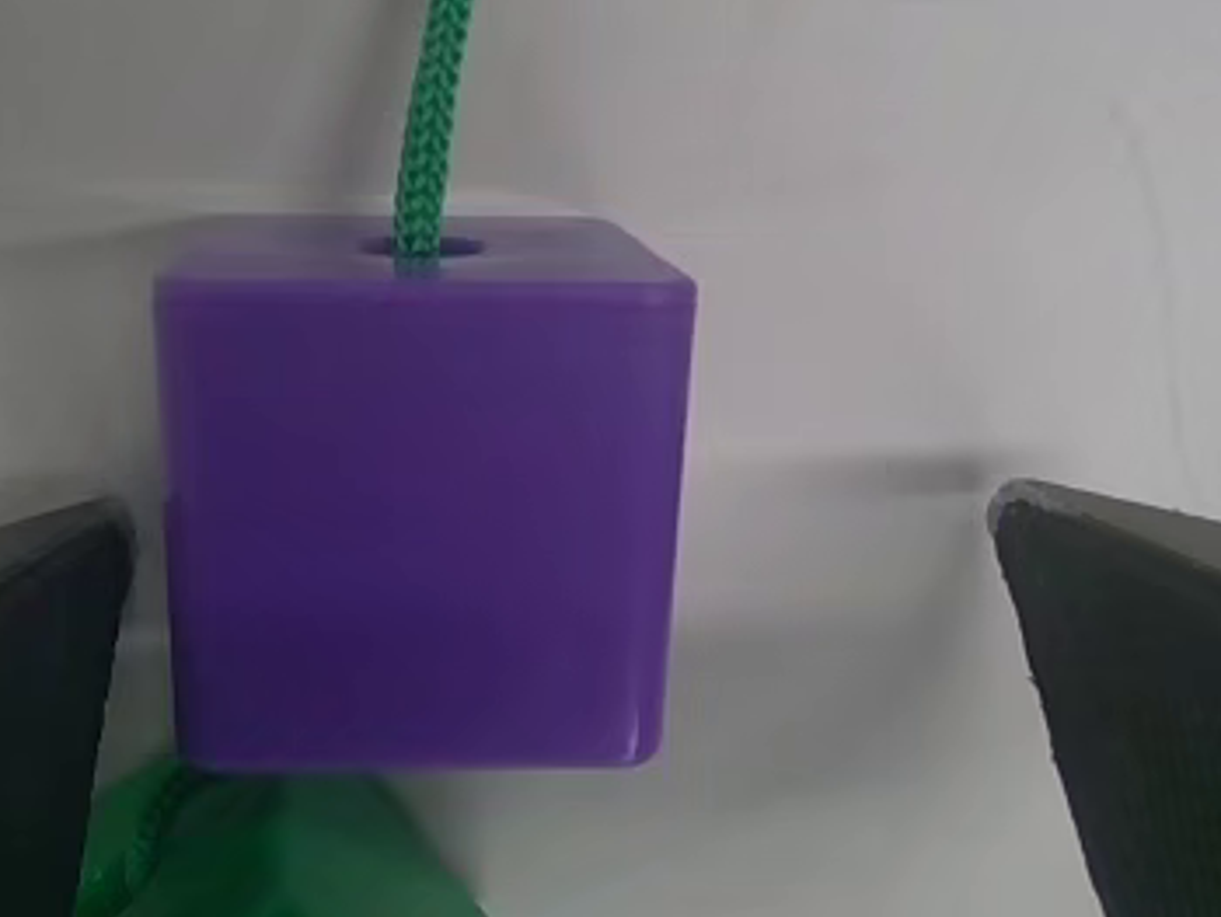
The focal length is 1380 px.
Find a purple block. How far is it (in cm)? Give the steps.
Location: (420, 461)
Edges: (172, 493), (678, 493)
Apparent size = 678 - 172 = 506 px
Actual size ≈ 3.0 cm
Depth = focal length × actual size / apparent size = 1380 × 3.0 / 506 = 8.2 cm
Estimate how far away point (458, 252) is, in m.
0.091
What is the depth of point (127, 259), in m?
0.106
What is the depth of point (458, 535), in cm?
8.1
